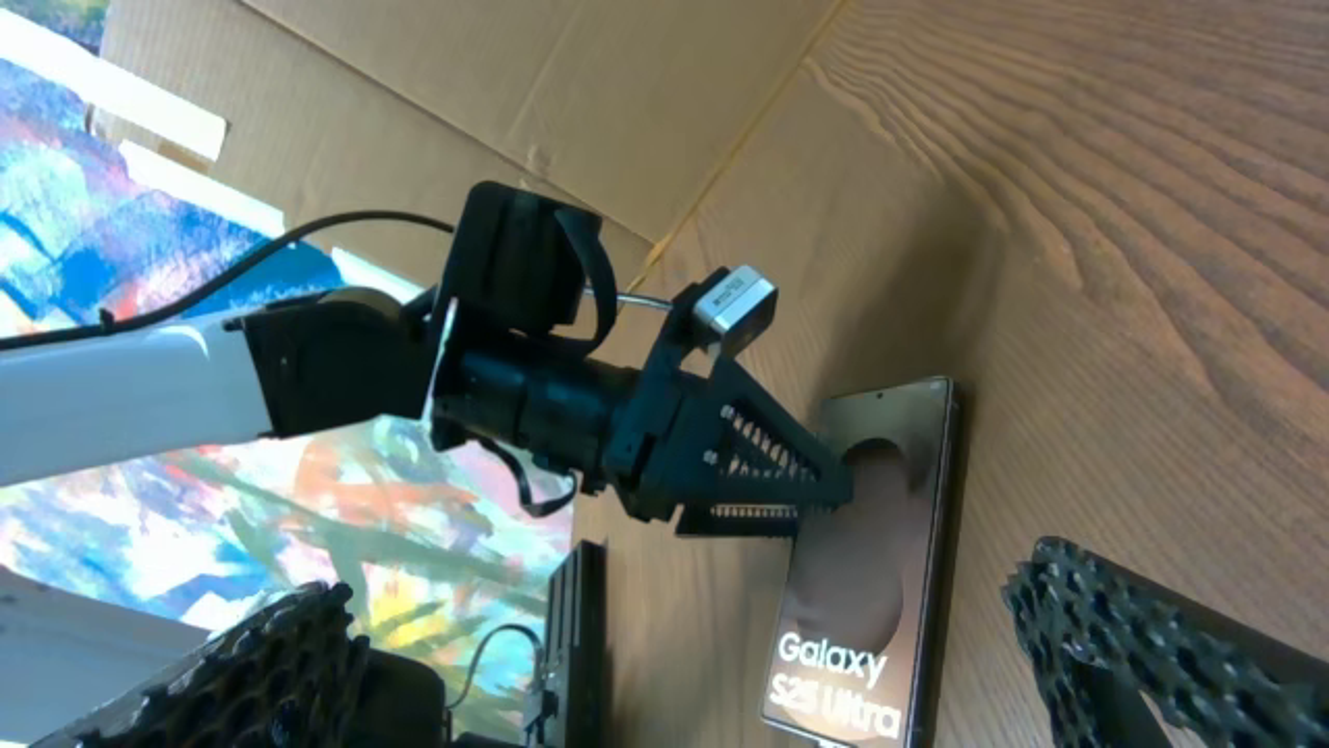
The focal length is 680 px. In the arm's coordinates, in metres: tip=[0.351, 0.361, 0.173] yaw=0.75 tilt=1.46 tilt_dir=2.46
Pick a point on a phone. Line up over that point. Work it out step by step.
Phone: at (856, 665)
Going straight down, the gripper lands: below the image
Gap right in the image ≈ -0.094 m
Gap up in the image ≈ 0.103 m
Image right, in the arm's axes = (cos(yaw), sin(yaw)) = (cos(0.75), sin(0.75)) = (0.732, 0.682)
Image up, in the arm's axes = (-sin(yaw), cos(yaw)) = (-0.682, 0.732)
Move = gap right × image right + gap up × image up = -0.094 × (0.732, 0.682) + 0.103 × (-0.682, 0.732) = (-0.139, 0.011) m
Goal = tip + move = (0.351, 0.361) + (-0.139, 0.011) = (0.212, 0.372) m
Length of the move = √((-0.139)² + 0.011²) = 0.139 m
Already lined up (within 0.02 m)? 0.139 ≥ 0.02, so no
